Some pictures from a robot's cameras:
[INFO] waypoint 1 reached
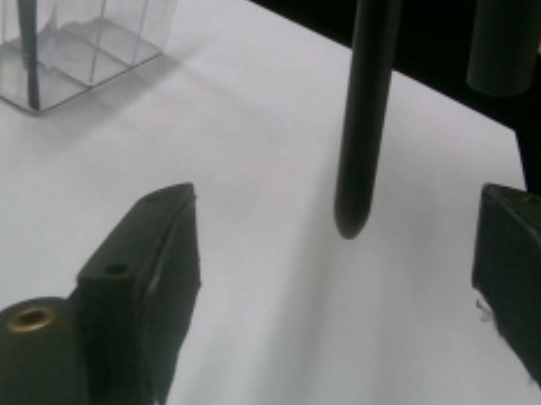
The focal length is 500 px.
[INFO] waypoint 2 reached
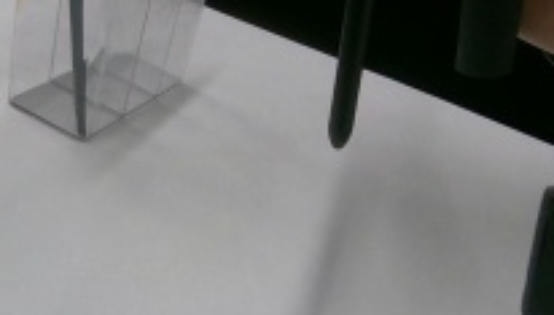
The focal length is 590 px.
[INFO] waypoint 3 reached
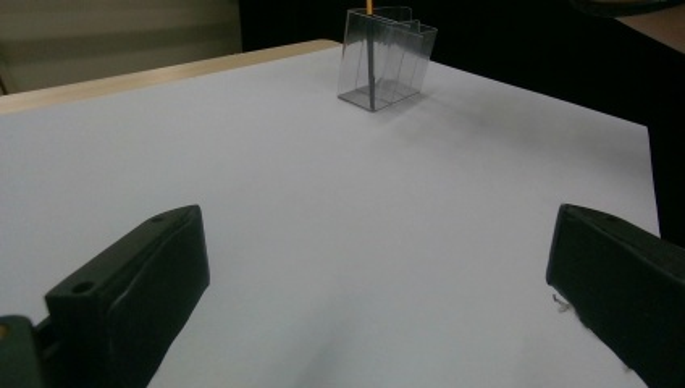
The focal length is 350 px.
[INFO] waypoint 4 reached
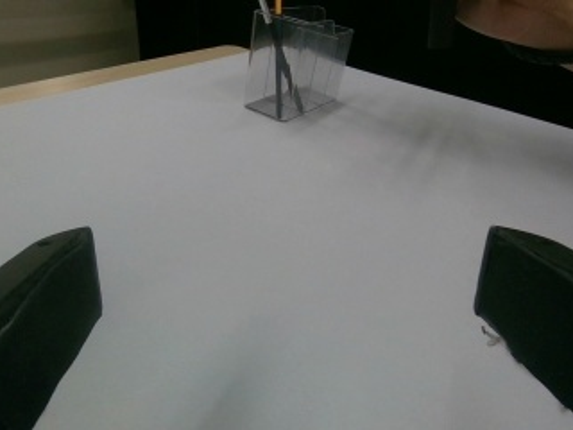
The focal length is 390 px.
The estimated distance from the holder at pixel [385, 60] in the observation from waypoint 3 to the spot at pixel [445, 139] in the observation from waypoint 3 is 11 cm.
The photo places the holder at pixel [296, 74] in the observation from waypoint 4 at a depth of 40 cm.
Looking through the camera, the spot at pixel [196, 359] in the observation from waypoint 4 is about 18 cm away.
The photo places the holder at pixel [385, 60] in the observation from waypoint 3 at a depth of 39 cm.
